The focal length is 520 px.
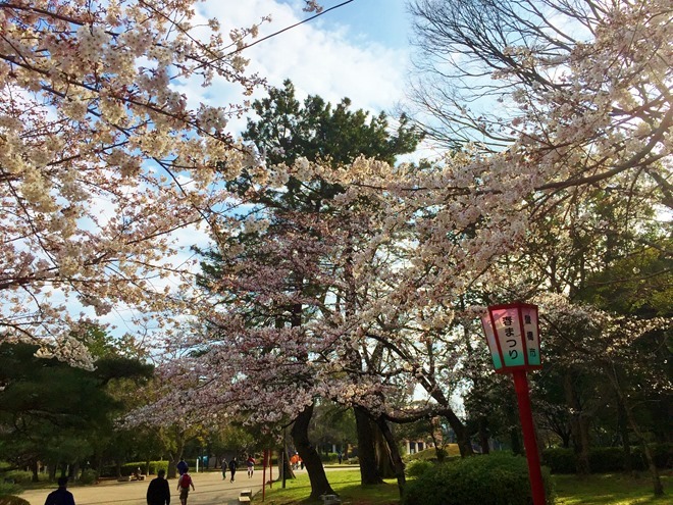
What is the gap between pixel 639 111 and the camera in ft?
15.6

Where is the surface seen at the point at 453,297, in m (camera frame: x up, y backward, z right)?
(-0.53, -6.20, 1.39)

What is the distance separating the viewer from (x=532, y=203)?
552cm

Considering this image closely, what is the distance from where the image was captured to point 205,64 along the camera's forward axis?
364cm

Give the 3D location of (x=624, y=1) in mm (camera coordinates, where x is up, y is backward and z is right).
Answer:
(2679, -5555, 3077)

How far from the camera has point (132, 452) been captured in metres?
37.2

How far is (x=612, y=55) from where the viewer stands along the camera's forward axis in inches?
181

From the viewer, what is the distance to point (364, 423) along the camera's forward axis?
17594 millimetres

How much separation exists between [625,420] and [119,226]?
17500 millimetres

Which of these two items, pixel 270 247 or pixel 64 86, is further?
pixel 270 247

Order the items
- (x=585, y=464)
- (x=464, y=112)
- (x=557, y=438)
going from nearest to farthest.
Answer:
(x=464, y=112) < (x=585, y=464) < (x=557, y=438)

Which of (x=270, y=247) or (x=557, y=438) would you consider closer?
(x=270, y=247)

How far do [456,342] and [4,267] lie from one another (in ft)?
30.9

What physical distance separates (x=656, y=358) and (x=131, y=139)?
21916mm

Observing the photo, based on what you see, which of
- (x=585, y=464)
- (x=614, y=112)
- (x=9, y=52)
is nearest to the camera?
(x=9, y=52)

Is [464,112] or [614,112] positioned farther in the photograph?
[464,112]

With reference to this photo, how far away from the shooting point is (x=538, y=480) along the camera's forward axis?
4.58 metres

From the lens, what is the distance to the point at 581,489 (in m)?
13.7

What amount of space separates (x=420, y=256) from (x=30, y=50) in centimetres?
403

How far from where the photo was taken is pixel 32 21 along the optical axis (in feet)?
12.0

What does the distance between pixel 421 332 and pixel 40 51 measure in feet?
25.1

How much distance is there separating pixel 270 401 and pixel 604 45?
8897mm

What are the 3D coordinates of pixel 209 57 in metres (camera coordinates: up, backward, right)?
(1.42, -3.80, -0.93)
